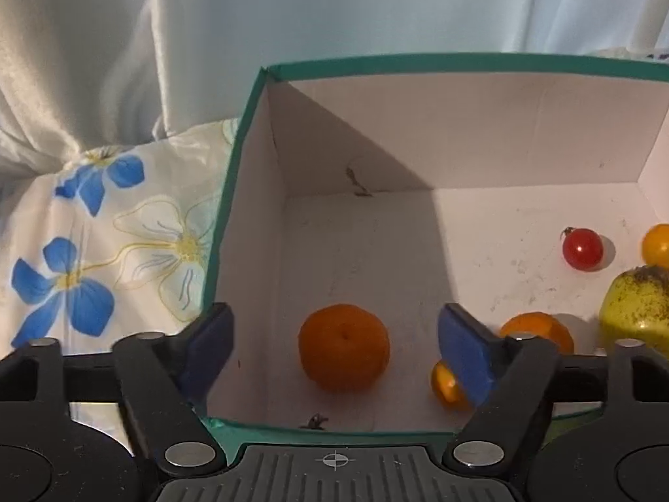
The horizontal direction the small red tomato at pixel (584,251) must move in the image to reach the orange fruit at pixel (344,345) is left.
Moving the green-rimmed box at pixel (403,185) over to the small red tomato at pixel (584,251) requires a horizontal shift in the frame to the right.
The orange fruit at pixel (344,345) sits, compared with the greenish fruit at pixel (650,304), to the left in the photo.
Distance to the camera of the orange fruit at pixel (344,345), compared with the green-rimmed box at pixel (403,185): closer.
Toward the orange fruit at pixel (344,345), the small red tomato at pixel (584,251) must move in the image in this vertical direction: down.
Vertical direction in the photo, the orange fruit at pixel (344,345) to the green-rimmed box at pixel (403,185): up.
